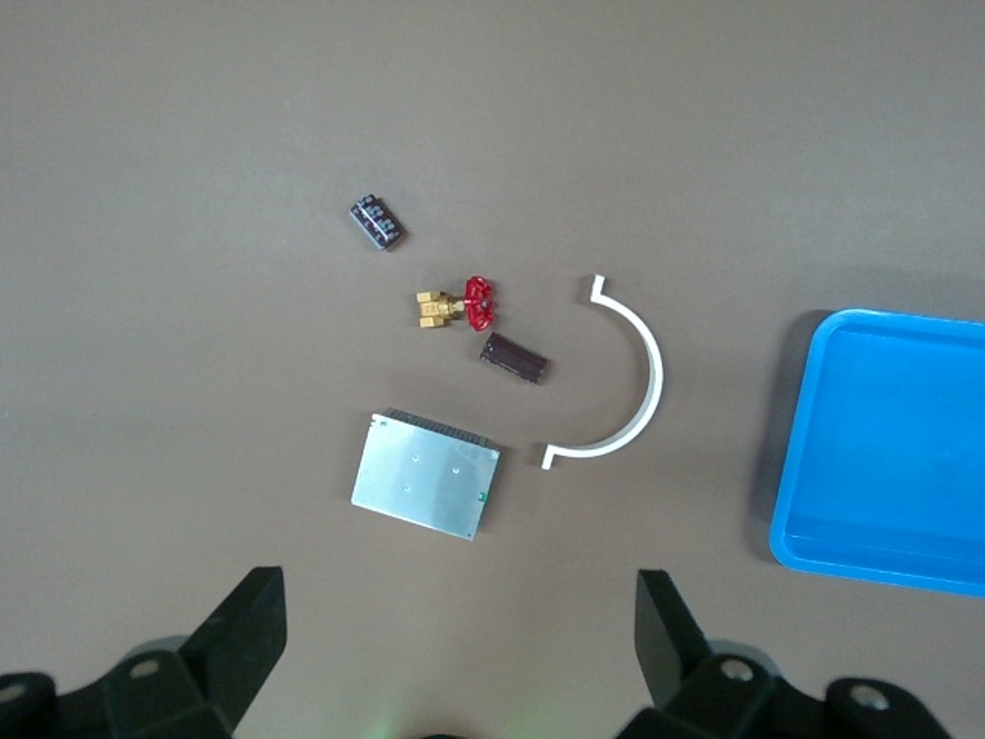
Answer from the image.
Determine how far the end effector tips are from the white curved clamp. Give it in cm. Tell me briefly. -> Right now, the white curved clamp is 44.1cm from the gripper tips.
